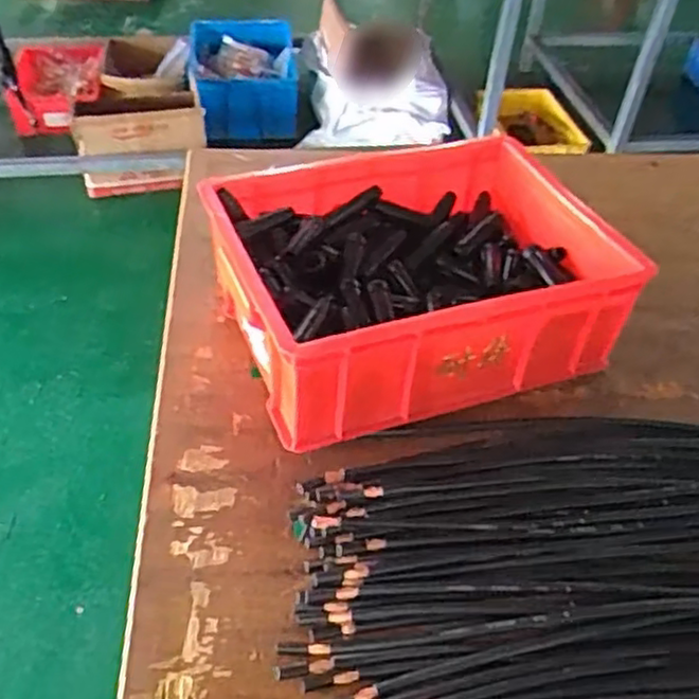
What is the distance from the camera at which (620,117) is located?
2315mm

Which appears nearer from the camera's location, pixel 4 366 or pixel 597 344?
pixel 597 344

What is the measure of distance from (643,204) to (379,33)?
1.753 meters

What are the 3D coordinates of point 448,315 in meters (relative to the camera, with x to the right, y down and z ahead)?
(0.091, -0.032, 0.676)

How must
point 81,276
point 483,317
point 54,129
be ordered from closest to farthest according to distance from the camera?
1. point 483,317
2. point 81,276
3. point 54,129

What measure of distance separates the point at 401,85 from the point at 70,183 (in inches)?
43.82

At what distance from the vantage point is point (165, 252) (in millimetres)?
2035

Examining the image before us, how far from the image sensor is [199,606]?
61.5 cm

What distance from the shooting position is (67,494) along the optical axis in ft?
5.052

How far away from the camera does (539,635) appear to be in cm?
59.9

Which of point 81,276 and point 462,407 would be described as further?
point 81,276

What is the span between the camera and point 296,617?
609 mm

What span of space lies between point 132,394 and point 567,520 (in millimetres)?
1257

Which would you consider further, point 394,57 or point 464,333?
point 394,57

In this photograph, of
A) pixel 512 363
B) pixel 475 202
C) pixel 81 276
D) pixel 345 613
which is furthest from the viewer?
pixel 81 276

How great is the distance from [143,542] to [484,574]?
0.303 m

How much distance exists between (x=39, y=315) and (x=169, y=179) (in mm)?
584

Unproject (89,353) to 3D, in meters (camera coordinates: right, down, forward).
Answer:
(-0.648, 0.009, 1.832)

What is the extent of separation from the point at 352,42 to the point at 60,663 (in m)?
2.179

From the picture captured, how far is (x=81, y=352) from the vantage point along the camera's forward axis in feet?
5.990

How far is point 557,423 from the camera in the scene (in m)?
0.770

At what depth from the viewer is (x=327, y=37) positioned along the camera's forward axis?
103.95 inches

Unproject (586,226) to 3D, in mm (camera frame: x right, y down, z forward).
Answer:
(256, -133, 795)
